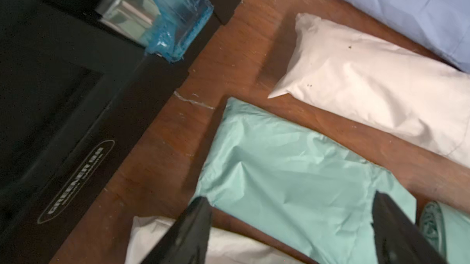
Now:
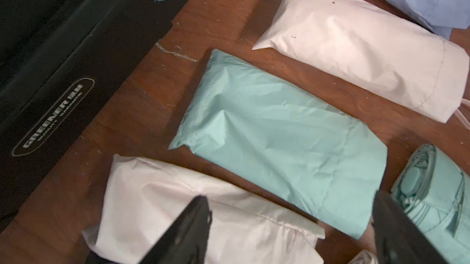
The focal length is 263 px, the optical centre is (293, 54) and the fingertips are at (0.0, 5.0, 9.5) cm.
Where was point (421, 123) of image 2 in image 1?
[452, 169]
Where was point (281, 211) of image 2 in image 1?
out of view
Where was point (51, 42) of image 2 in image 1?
[68, 122]
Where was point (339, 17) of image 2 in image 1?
[356, 63]
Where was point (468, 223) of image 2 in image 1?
out of view
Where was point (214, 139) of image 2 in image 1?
[233, 192]
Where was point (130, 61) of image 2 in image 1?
[149, 115]
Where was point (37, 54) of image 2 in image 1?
[56, 135]
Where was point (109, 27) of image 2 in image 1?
[125, 95]
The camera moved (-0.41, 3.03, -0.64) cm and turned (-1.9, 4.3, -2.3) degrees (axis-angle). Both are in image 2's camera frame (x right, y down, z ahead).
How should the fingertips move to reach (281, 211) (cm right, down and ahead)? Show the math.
Match in image 1: out of view, so can't triangulate
Depth ≈ 21.7 cm
Right of the camera ≈ -1.0 cm
Down from the camera ≈ 12.2 cm
From the fingertips = (right, down, depth) - fingertips = (-1.0, 12.2, 21.7) - (0.0, 5.0, 9.5) = (-1.0, 7.2, 12.2) cm
Between the fingers? no
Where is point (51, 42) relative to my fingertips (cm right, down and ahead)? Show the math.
Match in image 1: (68, 122)
Lens distortion: small
Corrected for the turn = (68, 122) rotated by (1.9, -4.3, 2.3) degrees = (31, 107)
Parallax in y = 107 - 42 = 65 px
Pixels from centre = 107 - 54 = 53 px
Depth = (focal length × move down - pixels from centre × move ahead) / parallax = (263 × 3.03 - 53 × (-0.64)) / 65 = (796.89 - (-33.92)) / 65 = 830.81 / 65 = 12.8 cm
Right of the camera = (x - centre x) × depth / focal length = (51 - 293) × 12.8 / 263 = -11.8 cm
Down from the camera = (y - centre y) × depth / focal length = (42 - 54) × 12.8 / 263 = -0.6 cm
From the fingertips = (right, down, depth) - fingertips = (-11.8, -0.6, 12.8) - (0.0, 5.0, 9.5) = (-11.8, -5.6, 3.3) cm
Between the fingers? no
